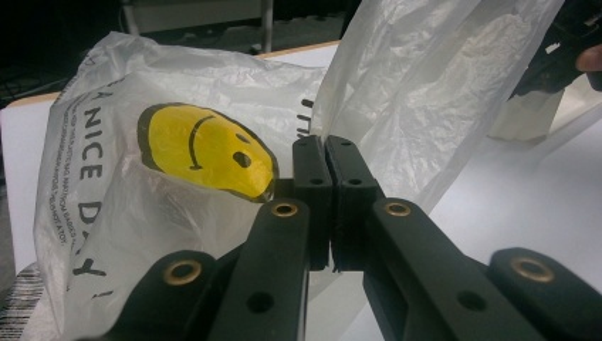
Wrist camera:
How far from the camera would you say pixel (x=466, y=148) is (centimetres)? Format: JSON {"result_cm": 14.7}
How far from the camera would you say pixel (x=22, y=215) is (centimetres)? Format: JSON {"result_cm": 24.1}
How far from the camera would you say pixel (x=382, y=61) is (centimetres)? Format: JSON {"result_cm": 13.0}
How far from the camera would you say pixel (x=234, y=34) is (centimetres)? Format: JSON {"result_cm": 214.0}
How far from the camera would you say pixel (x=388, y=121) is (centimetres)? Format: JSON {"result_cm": 14.1}
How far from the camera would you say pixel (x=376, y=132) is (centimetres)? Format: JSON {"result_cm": 14.0}
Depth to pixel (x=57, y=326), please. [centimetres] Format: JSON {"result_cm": 18.5}
